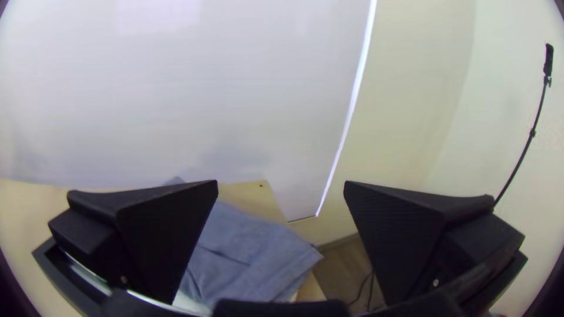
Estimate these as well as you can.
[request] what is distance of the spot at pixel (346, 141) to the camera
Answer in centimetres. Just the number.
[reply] 69.7
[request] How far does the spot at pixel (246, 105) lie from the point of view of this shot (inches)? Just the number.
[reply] 19.8
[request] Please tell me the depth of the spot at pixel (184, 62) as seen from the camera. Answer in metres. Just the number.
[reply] 0.396
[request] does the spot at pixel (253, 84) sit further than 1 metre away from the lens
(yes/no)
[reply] No.
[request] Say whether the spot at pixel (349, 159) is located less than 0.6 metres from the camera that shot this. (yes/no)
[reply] No.
